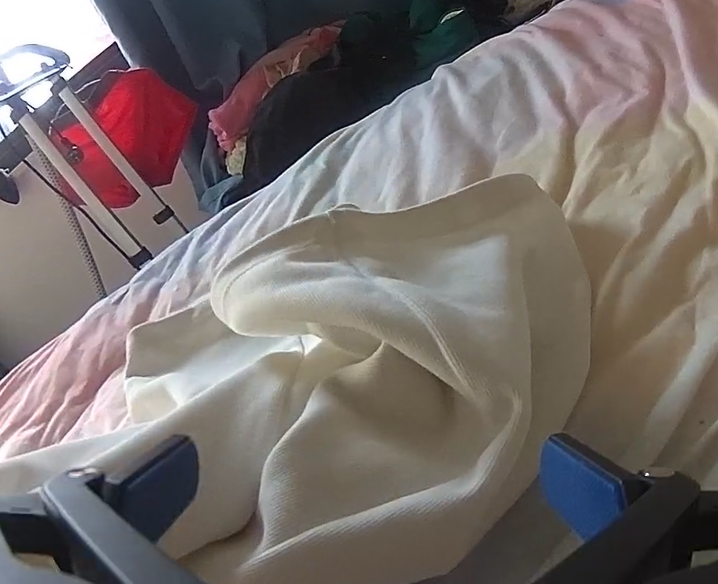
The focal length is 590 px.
Check: pixel (412, 84) nearer than 50 centimetres to camera?
Answer: Nope.
Check: pixel (97, 372) nearer than 110 centimetres to camera?
Answer: Yep.
Check: pixel (220, 1) nearer than 300 centimetres to camera?
Answer: Yep.
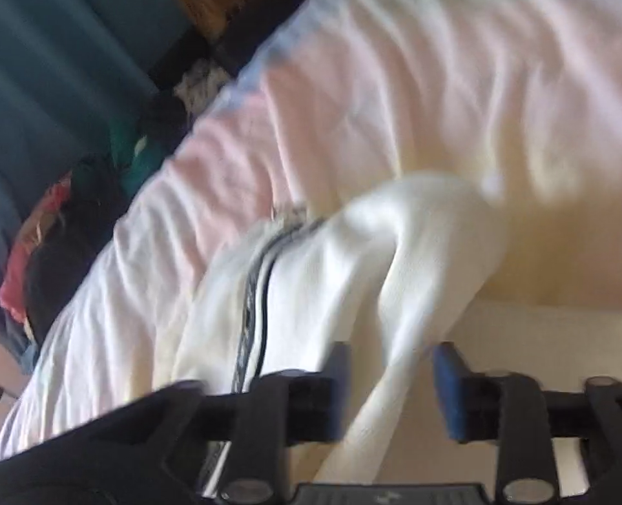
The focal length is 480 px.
Check: pixel (321, 160) nearer than 20 centimetres to camera?
Answer: Nope.
Check: pixel (263, 214) nearer than 69 centimetres to camera?
Answer: Yep.
Check: pixel (188, 80) nearer than 330 centimetres to camera?
Answer: Yep.
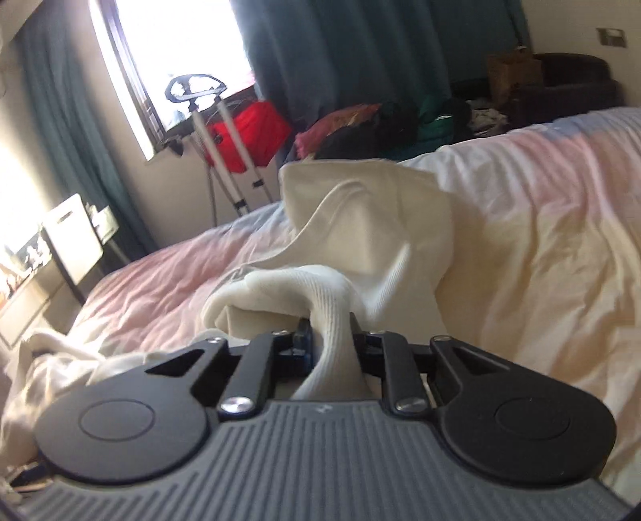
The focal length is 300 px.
Check: pixel (519, 359) nearer than 8.4 centimetres to camera?
Answer: Nope.
Check: pixel (190, 383) nearer than 8 centimetres to camera?
Answer: Yep.
Check: pixel (540, 345) nearer than 13 centimetres to camera?
Answer: Nope.
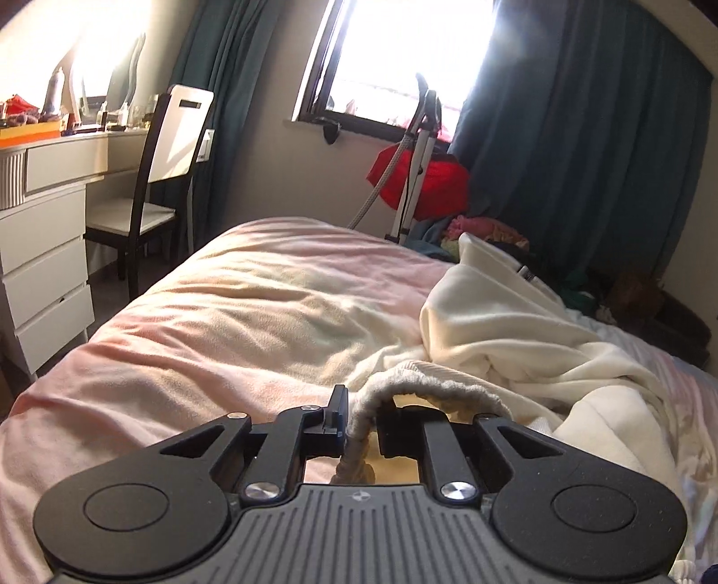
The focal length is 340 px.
Check: pixel (173, 429) nearer than 7 centimetres to camera?
Answer: Nope.
Check: pixel (444, 103) nearer than 200 centimetres to camera?
Answer: Yep.
Check: pixel (554, 342) nearer than 55 centimetres to camera?
Answer: Yep.
